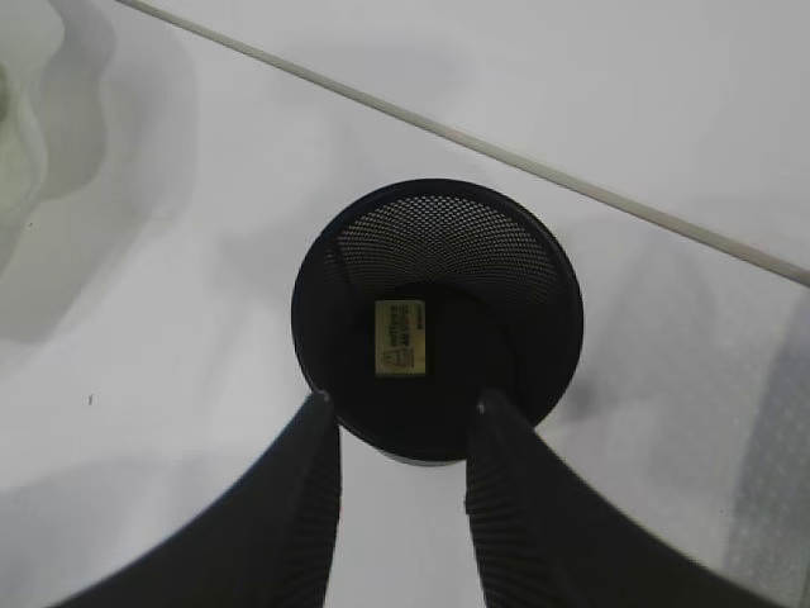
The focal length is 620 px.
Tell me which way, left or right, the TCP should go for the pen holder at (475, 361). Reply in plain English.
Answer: Pretty sure it's right.
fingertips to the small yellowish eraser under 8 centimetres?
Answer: no
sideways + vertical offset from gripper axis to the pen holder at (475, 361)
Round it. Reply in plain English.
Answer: It's 3 centimetres right and 7 centimetres down in the gripper's frame.
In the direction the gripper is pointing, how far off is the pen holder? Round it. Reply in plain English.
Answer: 13 centimetres.
